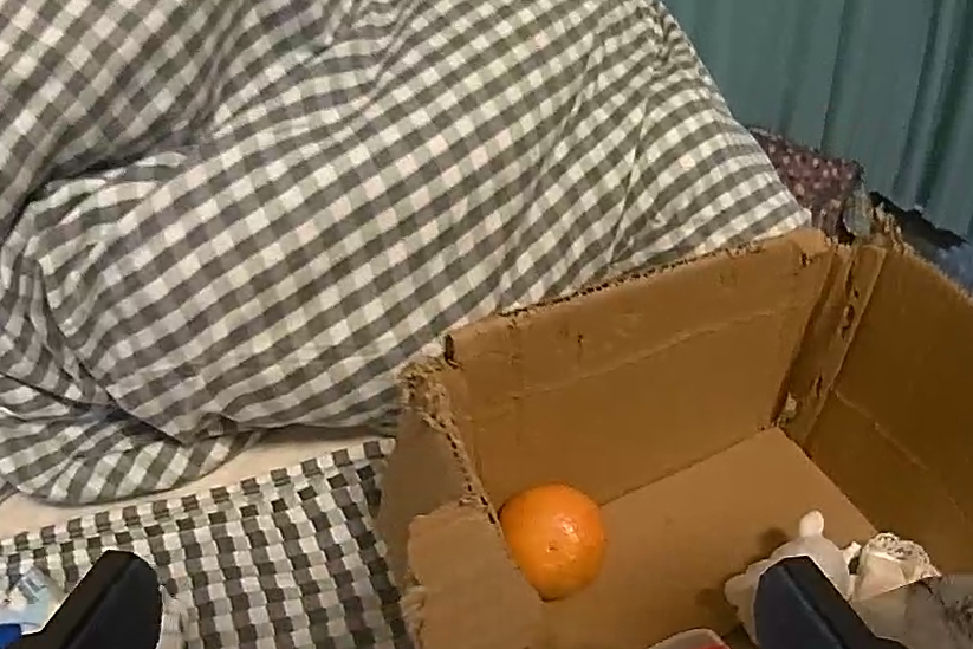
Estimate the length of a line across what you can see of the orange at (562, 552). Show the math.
Actual span ≈ 5.5 cm
Edge pixels: (536, 486), (578, 591)
Span in pixels = √((578 - 536)² + (591 - 486)²) = 113 px
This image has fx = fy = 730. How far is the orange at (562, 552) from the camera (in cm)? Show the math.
Depth = focal length · actual span / span in pixels = 730 · 5.5 / 113 = 35.5 cm
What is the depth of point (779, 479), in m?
0.394
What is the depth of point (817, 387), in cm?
38.7
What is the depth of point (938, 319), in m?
0.305
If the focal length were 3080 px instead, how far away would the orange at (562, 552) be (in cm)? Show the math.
Depth = focal length · actual span / span in pixels = 3080 · 5.5 / 113 = 149.9 cm
